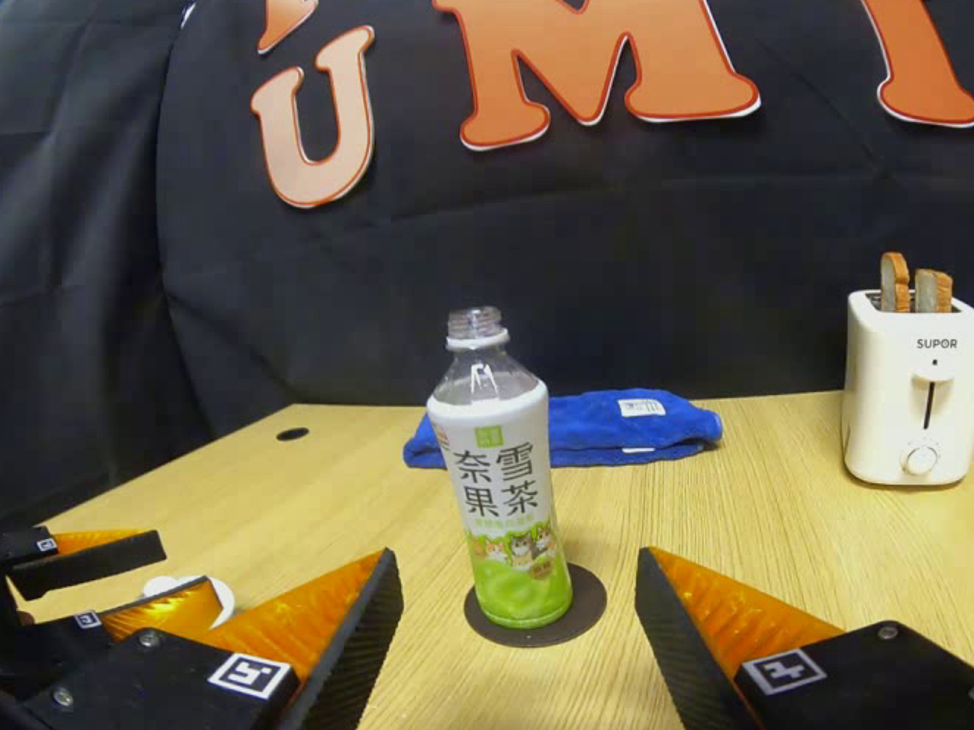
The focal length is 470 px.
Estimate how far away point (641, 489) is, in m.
0.391
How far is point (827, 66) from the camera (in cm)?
32.8
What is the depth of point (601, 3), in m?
0.399
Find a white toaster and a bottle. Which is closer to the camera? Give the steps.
White toaster: at (917, 381), depth ≈ 24.9 cm
Bottle: at (509, 491), depth ≈ 21.6 cm
Compare the depths: 21.6 < 24.9
Answer: bottle
